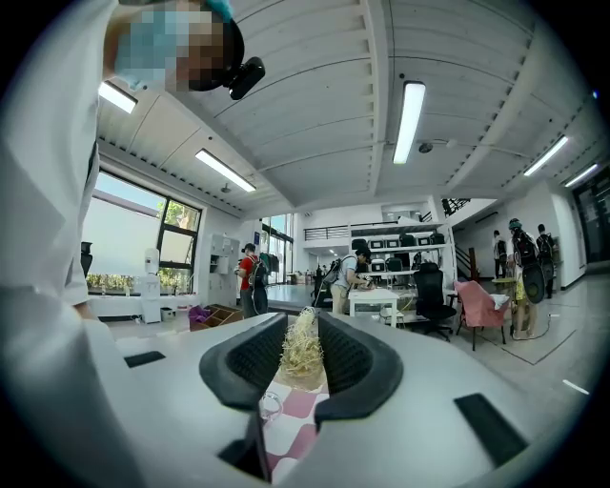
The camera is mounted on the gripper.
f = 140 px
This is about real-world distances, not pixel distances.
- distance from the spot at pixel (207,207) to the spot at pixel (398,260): 4.46 m.
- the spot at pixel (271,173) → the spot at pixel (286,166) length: 0.37 m.
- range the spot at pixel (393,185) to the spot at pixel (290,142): 2.37 m.
